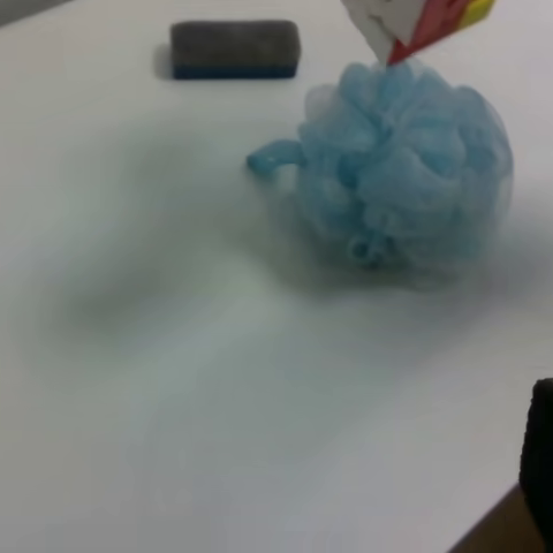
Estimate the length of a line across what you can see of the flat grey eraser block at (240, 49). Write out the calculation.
Actual size ≈ 11.2 cm
Edge pixels: (169, 49), (300, 49)
Size in the image = 300 − 169 = 131 px
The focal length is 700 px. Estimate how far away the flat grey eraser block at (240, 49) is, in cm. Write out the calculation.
Depth = focal length × actual size ÷ size in the image = 700 × 11.2 ÷ 131 = 59.8 cm
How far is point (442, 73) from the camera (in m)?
0.62
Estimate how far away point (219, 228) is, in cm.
50.7
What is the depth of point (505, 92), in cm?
60.7
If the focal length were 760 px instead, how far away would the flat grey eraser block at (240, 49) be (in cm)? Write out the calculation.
Depth = focal length × actual size ÷ size in the image = 760 × 11.2 ÷ 131 = 65.0 cm
